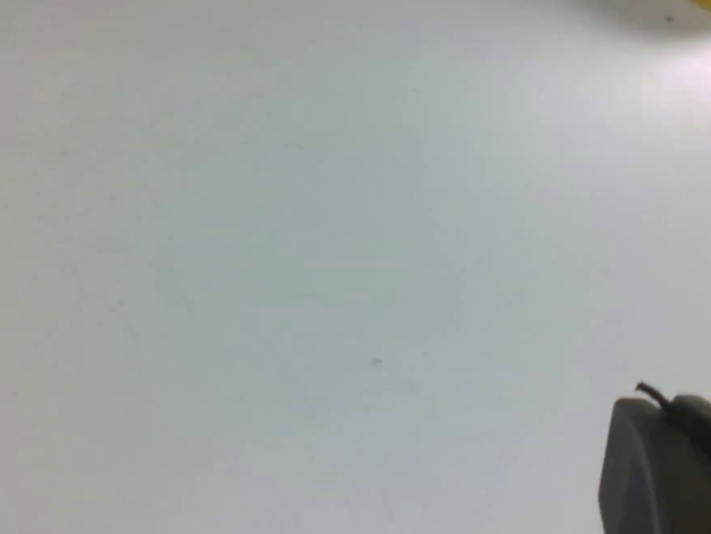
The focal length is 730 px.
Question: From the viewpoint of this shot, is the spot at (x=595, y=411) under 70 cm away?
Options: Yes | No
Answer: Yes

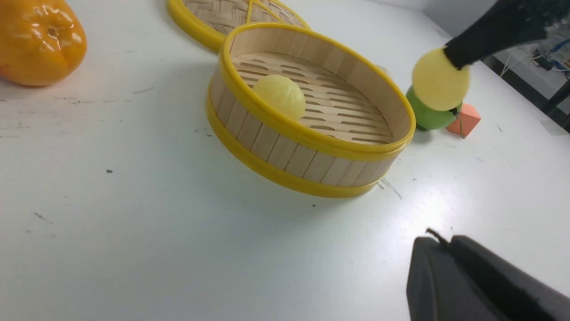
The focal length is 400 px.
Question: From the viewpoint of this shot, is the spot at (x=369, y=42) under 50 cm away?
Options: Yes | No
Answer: No

